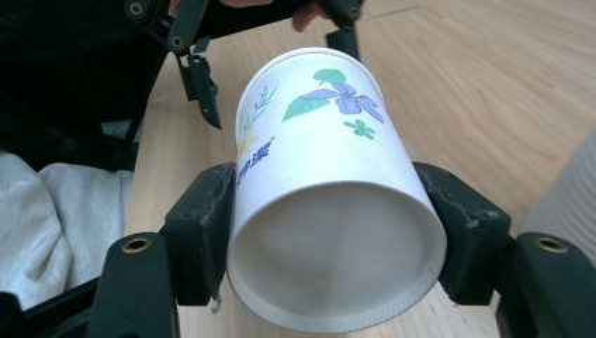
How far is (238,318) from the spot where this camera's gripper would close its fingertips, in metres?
0.13

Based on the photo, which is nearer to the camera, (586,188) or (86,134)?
(586,188)

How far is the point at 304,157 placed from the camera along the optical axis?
0.228 ft

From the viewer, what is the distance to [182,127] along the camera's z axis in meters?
0.34

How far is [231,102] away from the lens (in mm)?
357

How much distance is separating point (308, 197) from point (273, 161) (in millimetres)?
13

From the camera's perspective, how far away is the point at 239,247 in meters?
0.07

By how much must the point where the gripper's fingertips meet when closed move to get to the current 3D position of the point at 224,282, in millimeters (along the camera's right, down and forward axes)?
(-60, 71, 102)

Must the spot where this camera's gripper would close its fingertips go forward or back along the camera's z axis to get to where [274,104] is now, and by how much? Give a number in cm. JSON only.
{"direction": "back", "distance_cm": 2.2}

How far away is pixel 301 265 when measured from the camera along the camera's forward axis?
0.07 meters

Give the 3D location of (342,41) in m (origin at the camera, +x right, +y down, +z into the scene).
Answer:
(0.028, -0.078, 0.186)

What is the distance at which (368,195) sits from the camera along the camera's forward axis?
67 millimetres

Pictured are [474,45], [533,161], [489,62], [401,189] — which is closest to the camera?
[401,189]

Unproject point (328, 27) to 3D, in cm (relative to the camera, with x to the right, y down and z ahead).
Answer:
(4.5, -20.4, 43.6)

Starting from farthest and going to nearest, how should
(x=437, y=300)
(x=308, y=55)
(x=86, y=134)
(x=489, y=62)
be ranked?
(x=86, y=134), (x=489, y=62), (x=437, y=300), (x=308, y=55)

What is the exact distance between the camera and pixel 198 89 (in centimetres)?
16.5

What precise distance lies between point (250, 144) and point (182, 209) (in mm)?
26

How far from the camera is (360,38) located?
40.2 cm

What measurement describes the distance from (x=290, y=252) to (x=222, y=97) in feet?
1.06

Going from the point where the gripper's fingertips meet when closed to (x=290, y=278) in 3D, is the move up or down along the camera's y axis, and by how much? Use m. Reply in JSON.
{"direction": "down", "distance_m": 0.019}

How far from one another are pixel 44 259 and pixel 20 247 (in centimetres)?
2.8

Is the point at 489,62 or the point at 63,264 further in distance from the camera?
the point at 489,62

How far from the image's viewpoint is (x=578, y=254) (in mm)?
60

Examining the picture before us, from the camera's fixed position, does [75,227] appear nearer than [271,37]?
Yes

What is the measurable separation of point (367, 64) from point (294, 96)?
303 millimetres

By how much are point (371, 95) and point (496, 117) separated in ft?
0.78

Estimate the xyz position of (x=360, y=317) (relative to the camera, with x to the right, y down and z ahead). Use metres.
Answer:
(0.017, 0.039, 0.081)
